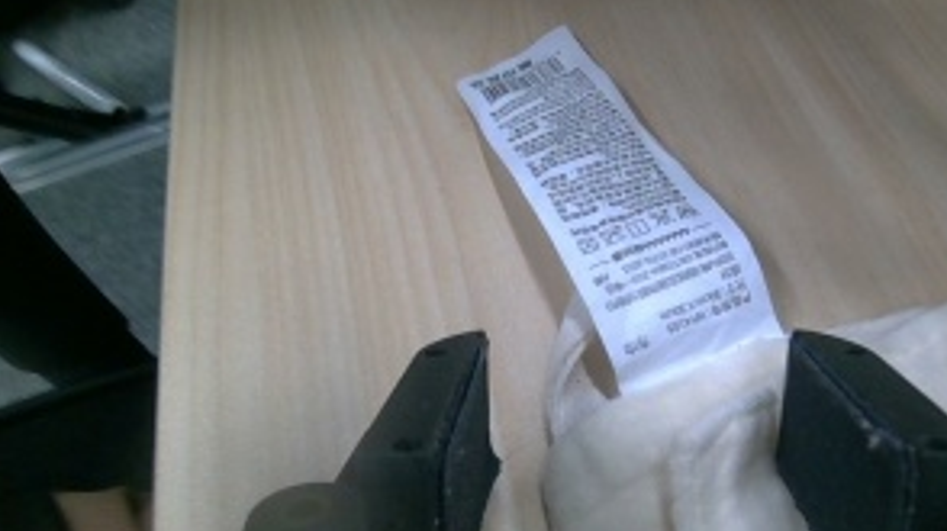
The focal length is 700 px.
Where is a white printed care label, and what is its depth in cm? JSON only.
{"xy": [655, 252], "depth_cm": 12.6}
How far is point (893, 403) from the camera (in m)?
0.075
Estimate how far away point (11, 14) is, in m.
1.337
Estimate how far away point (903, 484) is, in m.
0.067
